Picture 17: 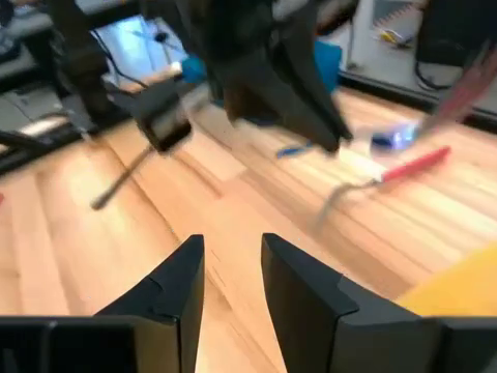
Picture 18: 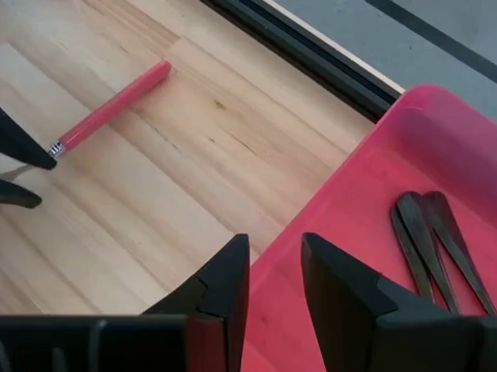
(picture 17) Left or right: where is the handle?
Right

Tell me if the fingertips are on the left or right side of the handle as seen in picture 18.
Right

